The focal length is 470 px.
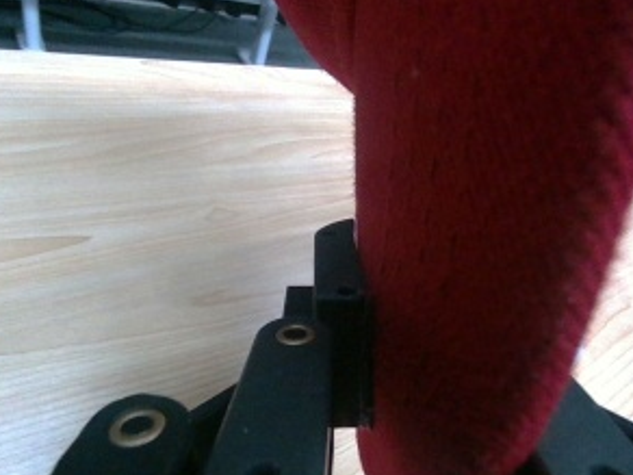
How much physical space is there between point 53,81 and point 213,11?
1.881 m

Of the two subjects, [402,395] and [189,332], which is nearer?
[402,395]

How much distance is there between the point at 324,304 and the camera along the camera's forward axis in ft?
0.272

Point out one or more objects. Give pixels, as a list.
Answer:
- red cap (495,235)

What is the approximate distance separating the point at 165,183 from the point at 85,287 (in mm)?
90

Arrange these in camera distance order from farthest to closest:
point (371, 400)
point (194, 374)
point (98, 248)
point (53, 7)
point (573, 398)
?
point (53, 7), point (98, 248), point (194, 374), point (371, 400), point (573, 398)

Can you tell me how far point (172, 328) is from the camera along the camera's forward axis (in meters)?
0.215

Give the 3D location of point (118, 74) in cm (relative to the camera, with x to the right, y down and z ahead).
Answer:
(-14.9, -12.2, 35.8)

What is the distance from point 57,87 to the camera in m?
0.321

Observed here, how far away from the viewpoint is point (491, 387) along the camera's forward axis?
0.186ft

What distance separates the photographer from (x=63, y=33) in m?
1.523

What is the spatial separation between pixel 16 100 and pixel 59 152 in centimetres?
5.7

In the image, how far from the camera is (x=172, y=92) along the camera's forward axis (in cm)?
36.4

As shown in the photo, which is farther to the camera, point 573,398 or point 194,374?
point 194,374

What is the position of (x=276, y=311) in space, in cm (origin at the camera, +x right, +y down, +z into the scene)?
(-2.0, 3.8, 24.2)

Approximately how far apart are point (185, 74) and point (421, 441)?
37.9 centimetres

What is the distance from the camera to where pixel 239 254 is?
263mm

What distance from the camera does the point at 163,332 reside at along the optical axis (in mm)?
212
